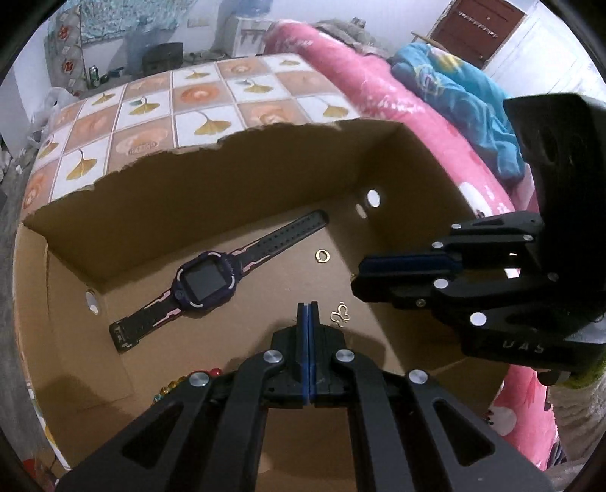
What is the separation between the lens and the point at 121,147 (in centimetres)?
20.5

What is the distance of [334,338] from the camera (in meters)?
0.094

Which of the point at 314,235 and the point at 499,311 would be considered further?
the point at 314,235

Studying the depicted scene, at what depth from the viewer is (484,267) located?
0.110 meters

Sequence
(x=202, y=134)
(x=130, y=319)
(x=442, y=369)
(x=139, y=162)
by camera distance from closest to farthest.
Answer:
(x=139, y=162) → (x=130, y=319) → (x=442, y=369) → (x=202, y=134)

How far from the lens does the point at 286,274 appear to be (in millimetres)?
203

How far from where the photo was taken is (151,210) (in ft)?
0.395

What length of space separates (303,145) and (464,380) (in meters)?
0.220

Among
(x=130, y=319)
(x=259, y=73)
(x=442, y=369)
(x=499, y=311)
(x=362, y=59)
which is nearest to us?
(x=499, y=311)

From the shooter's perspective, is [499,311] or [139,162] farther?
[139,162]

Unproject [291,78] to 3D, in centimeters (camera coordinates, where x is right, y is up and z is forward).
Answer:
(-2.2, 33.0, 34.0)

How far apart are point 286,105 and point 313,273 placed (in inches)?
10.61

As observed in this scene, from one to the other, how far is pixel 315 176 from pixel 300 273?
85 millimetres

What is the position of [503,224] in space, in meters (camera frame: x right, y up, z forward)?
(0.131, 0.021, 0.111)

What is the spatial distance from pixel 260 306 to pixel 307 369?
11.6 cm

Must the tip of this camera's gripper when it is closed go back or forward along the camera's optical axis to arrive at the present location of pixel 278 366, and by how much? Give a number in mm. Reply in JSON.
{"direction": "back", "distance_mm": 55}

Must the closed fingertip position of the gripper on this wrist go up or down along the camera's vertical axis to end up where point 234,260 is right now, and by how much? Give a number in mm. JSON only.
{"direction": "up", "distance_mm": 31}

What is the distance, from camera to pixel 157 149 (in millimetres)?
218

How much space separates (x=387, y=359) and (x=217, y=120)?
348 mm

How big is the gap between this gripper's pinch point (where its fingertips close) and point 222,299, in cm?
7.5

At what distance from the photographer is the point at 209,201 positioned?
0.147m

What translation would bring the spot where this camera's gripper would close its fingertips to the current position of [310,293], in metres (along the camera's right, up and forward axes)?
(0.006, 0.002, 0.072)

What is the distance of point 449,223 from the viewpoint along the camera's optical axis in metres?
0.171

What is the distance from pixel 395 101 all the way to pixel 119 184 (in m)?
0.476

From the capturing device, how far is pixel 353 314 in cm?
20.7

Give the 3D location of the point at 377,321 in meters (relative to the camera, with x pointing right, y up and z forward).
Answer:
(0.071, -0.063, 0.211)

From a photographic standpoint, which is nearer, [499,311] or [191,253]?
[499,311]
